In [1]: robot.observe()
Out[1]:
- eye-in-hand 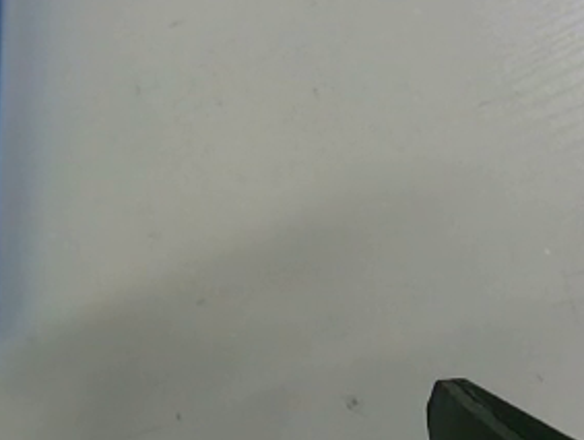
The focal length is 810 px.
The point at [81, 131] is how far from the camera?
10.6 inches
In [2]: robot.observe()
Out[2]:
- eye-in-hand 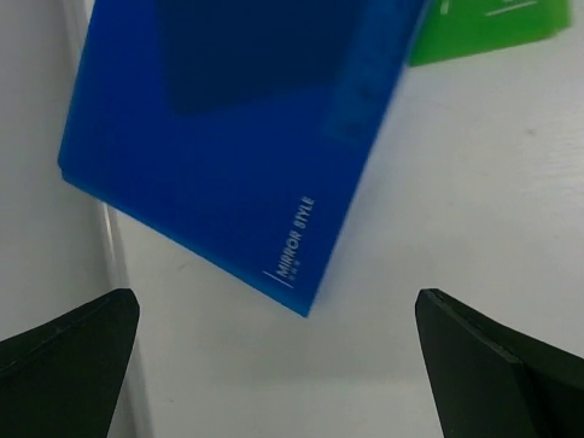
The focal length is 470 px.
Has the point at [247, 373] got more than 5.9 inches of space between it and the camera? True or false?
True
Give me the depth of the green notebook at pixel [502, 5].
9.5 inches
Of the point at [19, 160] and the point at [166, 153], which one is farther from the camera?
The point at [19, 160]
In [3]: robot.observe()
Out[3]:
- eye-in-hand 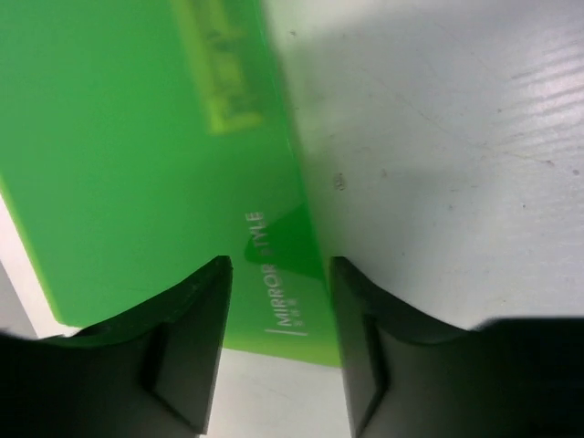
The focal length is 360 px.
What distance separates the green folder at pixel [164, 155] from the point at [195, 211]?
1.2 inches
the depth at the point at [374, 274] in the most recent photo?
5.6 inches
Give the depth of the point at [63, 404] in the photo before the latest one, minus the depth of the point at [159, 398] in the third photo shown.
1.1 inches
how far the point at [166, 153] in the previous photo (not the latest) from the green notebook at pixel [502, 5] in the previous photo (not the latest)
8.6 inches
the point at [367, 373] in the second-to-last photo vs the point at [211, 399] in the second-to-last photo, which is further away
The point at [211, 399] in the second-to-last photo
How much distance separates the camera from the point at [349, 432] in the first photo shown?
10.1 inches
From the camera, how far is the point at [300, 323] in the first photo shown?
10.1 inches
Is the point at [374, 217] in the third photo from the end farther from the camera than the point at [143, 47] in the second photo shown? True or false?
False
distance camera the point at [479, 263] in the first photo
9.5 inches
